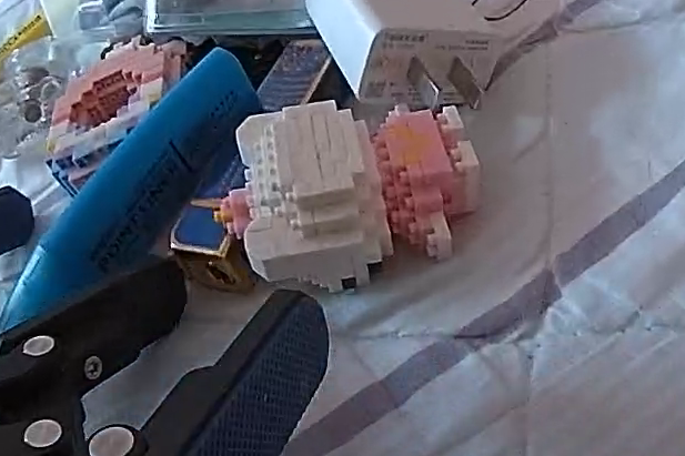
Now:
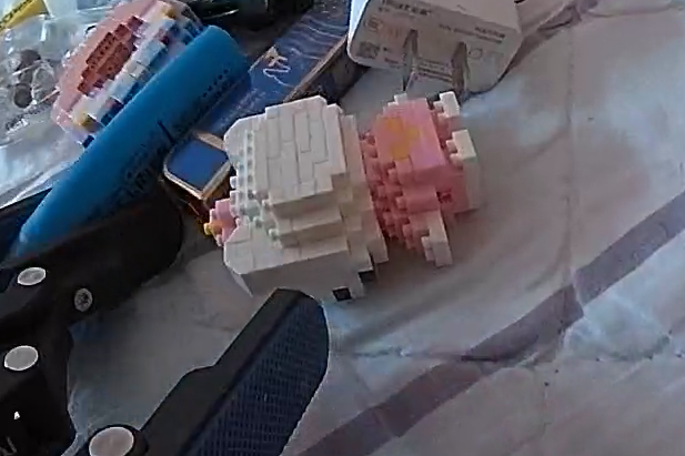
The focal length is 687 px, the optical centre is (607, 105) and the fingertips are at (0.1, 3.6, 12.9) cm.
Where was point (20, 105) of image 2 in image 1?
[30, 120]
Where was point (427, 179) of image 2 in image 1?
[434, 182]
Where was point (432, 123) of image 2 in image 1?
[437, 133]
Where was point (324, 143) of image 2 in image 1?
[343, 143]
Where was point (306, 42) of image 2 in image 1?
[309, 60]
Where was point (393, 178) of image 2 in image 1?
[404, 180]
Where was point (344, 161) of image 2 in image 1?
[362, 161]
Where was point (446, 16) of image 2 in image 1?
[441, 37]
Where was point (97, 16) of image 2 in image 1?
[100, 36]
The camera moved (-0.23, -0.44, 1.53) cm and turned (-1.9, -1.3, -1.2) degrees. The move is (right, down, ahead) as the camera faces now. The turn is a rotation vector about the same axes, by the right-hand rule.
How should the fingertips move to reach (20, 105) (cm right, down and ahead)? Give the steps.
In image 1: (30, 120)
Lens distortion: too large to triangulate
Depth ≈ 16.6 cm
Right of the camera ≈ -19.6 cm
Down from the camera ≈ 0.0 cm
Offset = (right, down, depth) - fingertips = (-19.6, 0.0, 16.6) - (0.1, 3.6, 12.9) = (-19.7, -3.6, 3.7) cm
Between the fingers? no
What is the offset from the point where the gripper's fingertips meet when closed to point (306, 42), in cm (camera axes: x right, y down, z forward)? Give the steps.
In image 1: (309, 60)
Lens distortion: too large to triangulate
Depth ≈ 16.7 cm
Right of the camera ≈ -7.9 cm
Down from the camera ≈ -1.7 cm
Offset = (right, down, depth) - fingertips = (-7.9, -1.7, 16.7) - (0.1, 3.6, 12.9) = (-8.0, -5.3, 3.8) cm
Between the fingers? no
